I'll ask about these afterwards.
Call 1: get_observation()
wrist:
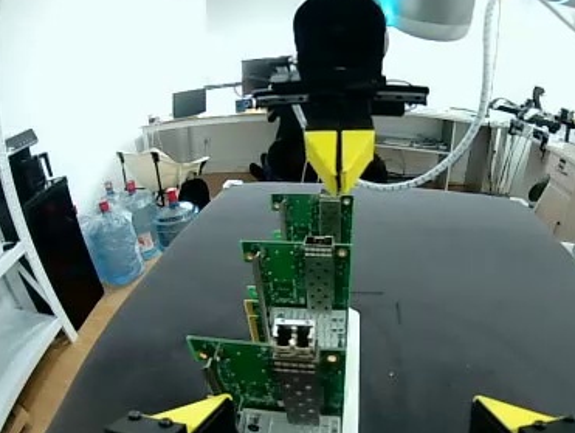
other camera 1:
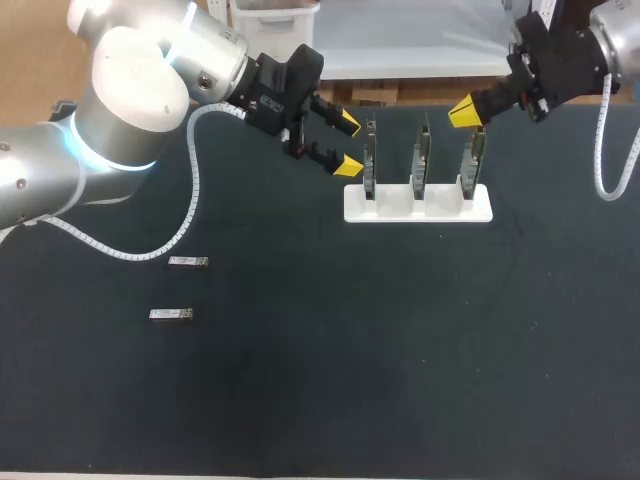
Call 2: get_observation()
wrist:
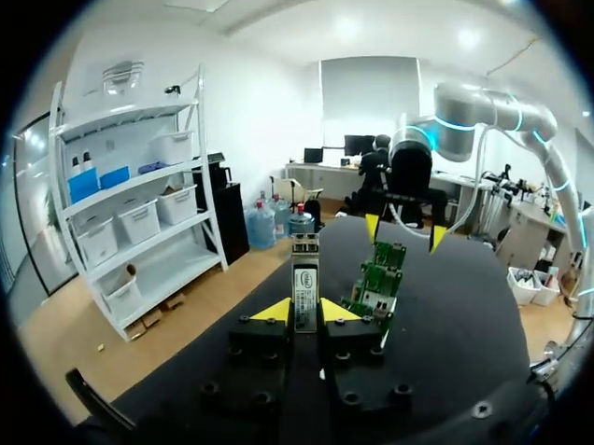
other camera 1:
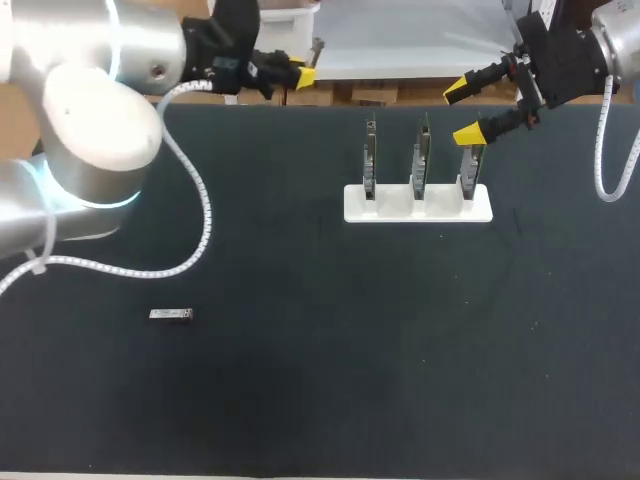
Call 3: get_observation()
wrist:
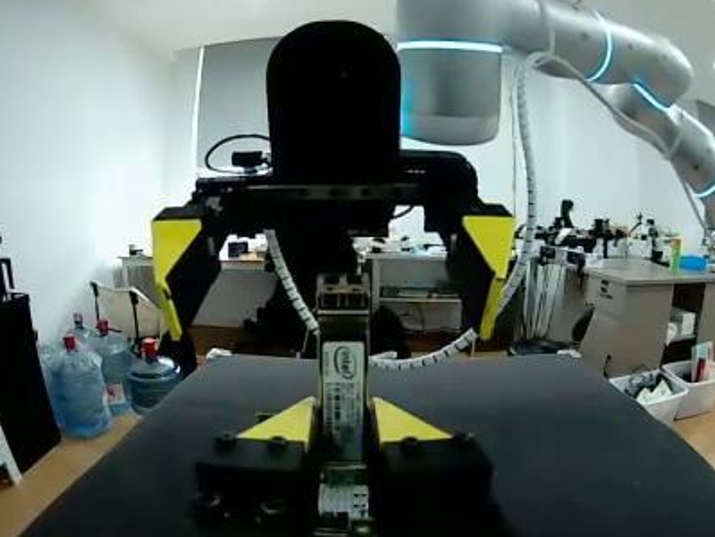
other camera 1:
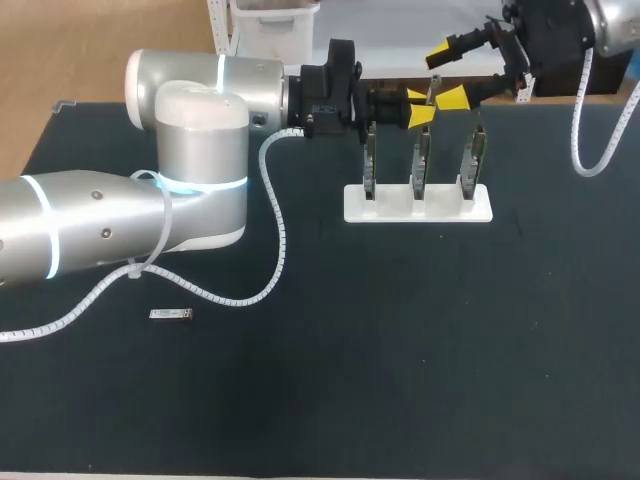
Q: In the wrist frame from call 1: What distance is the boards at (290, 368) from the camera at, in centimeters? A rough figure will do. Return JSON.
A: {"estimate_cm": 10}
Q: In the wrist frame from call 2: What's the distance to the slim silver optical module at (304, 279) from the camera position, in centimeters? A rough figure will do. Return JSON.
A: {"estimate_cm": 10}
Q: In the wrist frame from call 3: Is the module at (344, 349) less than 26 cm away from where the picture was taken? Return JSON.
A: {"estimate": true}
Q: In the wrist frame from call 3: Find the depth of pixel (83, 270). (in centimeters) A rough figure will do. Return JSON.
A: {"estimate_cm": 198}
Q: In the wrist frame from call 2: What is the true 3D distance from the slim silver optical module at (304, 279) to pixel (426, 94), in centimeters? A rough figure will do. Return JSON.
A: {"estimate_cm": 320}
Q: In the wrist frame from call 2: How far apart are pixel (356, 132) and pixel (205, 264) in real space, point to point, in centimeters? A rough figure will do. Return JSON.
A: {"estimate_cm": 278}
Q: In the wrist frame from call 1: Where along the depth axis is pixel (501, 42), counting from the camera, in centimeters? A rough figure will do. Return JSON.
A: {"estimate_cm": 217}
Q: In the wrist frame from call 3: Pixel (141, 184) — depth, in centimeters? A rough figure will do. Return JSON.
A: {"estimate_cm": 260}
